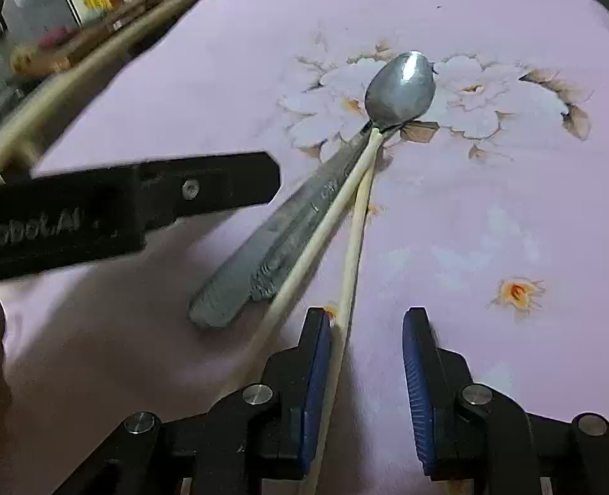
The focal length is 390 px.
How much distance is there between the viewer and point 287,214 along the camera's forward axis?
169 millimetres

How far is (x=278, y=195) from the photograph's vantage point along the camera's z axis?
0.599 ft

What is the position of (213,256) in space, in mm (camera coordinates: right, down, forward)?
(-40, 4, 168)

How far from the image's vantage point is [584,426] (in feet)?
0.191

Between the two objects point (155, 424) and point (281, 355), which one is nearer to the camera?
point (155, 424)

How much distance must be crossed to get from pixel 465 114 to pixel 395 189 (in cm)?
7.0

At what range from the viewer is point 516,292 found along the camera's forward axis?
0.390 ft

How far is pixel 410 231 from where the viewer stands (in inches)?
5.87

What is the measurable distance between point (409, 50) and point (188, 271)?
8.44 inches

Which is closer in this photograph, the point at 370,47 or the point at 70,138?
the point at 370,47

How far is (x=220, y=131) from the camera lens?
24.1 centimetres

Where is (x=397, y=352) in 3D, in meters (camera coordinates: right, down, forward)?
(0.029, 0.034, 0.120)

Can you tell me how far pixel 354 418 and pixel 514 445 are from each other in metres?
0.059

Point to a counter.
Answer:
(118, 28)

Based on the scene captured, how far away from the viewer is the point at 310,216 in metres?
0.165

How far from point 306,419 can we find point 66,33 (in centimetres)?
92.5

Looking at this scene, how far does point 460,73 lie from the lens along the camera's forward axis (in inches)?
8.47

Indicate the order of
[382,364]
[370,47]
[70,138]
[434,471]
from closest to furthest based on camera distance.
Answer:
1. [434,471]
2. [382,364]
3. [370,47]
4. [70,138]
